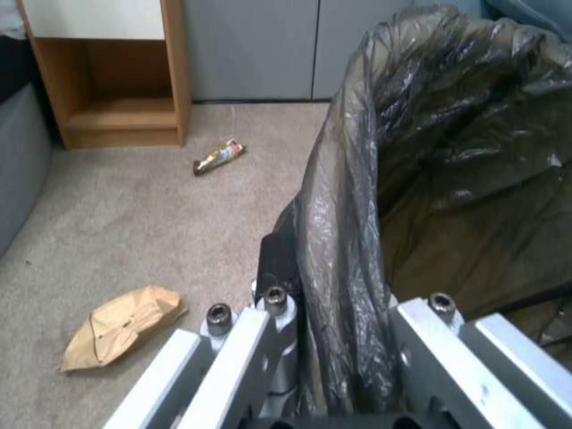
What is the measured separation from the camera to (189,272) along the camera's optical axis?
0.663m

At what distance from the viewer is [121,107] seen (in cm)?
103.3

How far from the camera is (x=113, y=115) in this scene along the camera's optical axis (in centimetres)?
99.5

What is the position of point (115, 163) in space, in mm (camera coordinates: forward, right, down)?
(912, -534, -134)

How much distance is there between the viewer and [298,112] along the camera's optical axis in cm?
123.6

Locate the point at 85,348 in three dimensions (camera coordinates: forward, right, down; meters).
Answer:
(0.487, -0.336, 0.160)

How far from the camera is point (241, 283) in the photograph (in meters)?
0.651

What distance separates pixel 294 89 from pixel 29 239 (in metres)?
0.992

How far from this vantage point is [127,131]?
0.977 meters

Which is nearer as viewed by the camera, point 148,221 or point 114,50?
point 148,221

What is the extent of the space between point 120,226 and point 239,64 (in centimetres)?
71.5

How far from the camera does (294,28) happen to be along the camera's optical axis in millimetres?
1161

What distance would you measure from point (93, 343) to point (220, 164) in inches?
21.84

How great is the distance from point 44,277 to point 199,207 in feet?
1.158

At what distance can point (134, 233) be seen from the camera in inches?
28.35

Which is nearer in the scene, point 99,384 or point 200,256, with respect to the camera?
point 99,384

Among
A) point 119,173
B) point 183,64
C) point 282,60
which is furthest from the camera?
point 282,60

